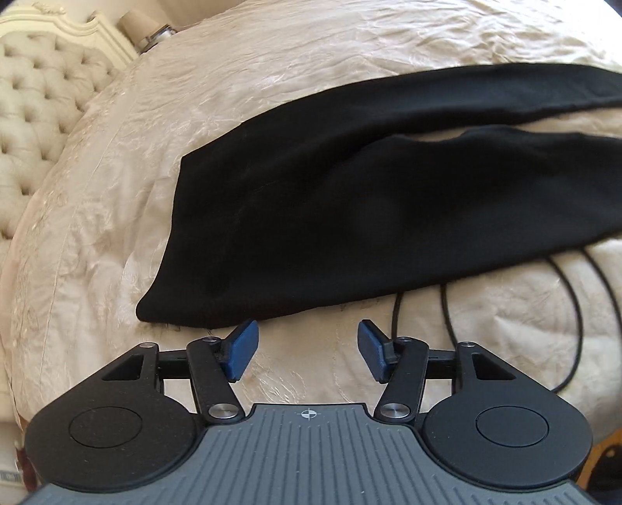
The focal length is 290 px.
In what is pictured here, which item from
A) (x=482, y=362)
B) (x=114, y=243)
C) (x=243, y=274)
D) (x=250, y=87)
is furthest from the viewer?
(x=250, y=87)

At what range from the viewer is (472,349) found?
8.6 centimetres

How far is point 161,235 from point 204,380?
0.311 meters

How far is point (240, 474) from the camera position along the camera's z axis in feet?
0.135

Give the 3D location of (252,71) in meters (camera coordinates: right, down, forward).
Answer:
(-0.108, -0.368, 0.481)

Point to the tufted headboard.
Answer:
(42, 116)

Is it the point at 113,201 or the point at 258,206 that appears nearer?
the point at 258,206

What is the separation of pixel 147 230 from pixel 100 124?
0.522 m

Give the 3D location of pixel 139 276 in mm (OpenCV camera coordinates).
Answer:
(-217, 28, 328)

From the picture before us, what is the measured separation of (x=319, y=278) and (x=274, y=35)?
0.648 m

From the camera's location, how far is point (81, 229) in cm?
41.7

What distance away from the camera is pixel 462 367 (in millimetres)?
75

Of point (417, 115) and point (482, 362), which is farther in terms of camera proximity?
point (417, 115)

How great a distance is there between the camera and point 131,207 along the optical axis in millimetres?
408

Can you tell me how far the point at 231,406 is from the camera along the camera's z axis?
0.204ft

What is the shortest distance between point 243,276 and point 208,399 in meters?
0.183

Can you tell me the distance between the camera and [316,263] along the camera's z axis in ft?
0.734

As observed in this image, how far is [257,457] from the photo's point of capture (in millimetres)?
46
